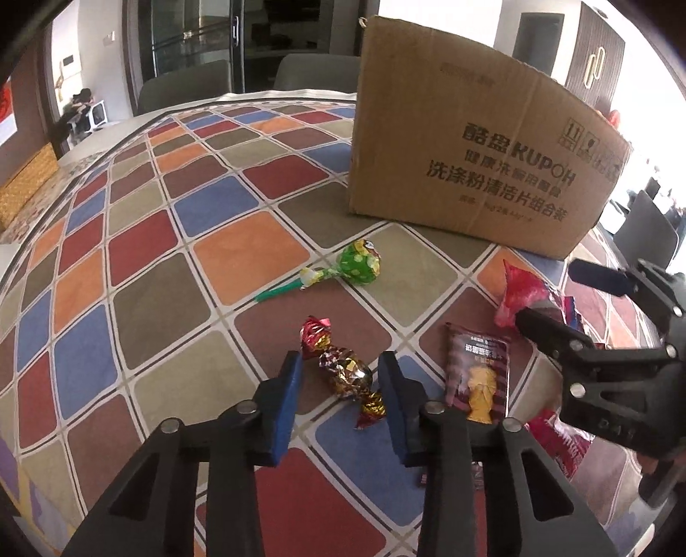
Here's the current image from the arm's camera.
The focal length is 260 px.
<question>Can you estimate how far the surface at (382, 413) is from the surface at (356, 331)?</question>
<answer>roughly 49 mm</answer>
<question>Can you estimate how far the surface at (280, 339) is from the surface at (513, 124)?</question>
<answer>roughly 193 mm</answer>
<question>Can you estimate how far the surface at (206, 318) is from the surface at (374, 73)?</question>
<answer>roughly 171 mm</answer>
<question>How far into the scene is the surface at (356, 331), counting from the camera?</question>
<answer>roughly 144 mm</answer>
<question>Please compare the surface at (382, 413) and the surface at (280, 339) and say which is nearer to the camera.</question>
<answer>the surface at (382, 413)</answer>
